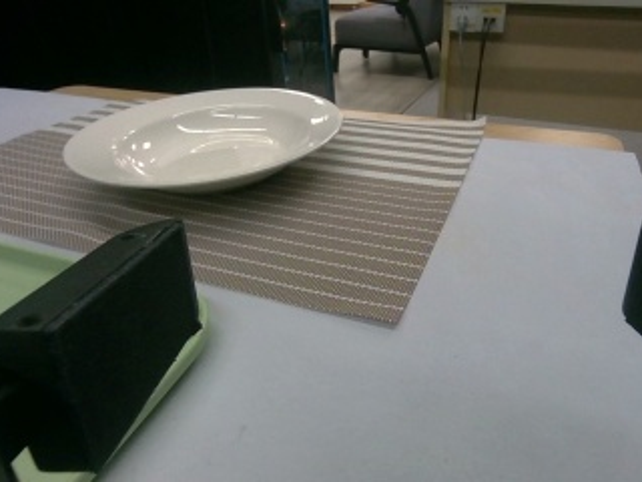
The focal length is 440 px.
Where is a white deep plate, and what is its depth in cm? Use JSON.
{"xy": [203, 137], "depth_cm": 40.2}
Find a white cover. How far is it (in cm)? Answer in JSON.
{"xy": [514, 332], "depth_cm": 20.9}
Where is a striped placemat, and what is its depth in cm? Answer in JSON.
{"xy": [305, 231], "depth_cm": 28.6}
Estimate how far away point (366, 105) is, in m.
2.81
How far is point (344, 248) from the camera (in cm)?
27.0
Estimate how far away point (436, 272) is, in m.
0.25
